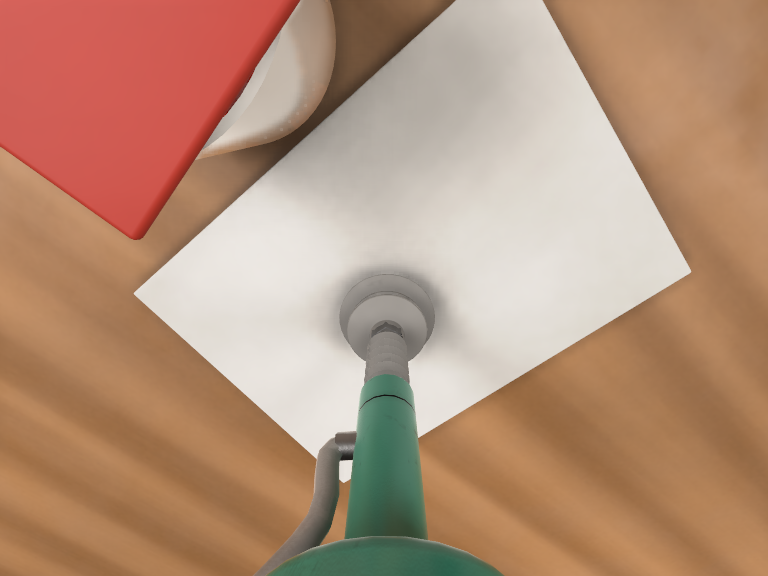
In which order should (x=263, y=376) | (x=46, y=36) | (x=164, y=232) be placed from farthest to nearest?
1. (x=263, y=376)
2. (x=164, y=232)
3. (x=46, y=36)

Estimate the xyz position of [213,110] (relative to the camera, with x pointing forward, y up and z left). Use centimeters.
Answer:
(8.4, 3.7, 3.6)

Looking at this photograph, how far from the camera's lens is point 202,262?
0.193 metres

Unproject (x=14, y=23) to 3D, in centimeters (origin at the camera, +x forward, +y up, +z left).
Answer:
(7.8, 5.1, 7.2)

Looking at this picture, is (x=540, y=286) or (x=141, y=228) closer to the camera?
(x=141, y=228)

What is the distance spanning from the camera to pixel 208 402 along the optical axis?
0.233 m

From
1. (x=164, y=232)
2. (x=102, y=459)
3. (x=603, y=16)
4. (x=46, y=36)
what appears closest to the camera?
(x=46, y=36)

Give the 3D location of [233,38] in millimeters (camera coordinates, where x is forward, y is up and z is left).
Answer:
(79, 49, 30)

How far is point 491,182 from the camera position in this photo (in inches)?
6.98

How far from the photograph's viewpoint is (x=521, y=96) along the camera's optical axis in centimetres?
16.4

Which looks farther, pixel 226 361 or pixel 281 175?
pixel 226 361

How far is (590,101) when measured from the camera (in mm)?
165

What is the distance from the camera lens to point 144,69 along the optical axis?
81 millimetres

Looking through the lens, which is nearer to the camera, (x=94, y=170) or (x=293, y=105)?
(x=94, y=170)

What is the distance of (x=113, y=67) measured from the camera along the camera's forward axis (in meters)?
0.081

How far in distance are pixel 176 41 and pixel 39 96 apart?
0.104 ft

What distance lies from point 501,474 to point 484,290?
0.130m

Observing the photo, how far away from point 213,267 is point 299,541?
14.2cm

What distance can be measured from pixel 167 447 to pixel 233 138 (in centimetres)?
21.9

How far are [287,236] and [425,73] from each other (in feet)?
0.299

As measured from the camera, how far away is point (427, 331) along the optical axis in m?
0.190

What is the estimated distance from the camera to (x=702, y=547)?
10.78 inches

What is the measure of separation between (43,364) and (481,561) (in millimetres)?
262
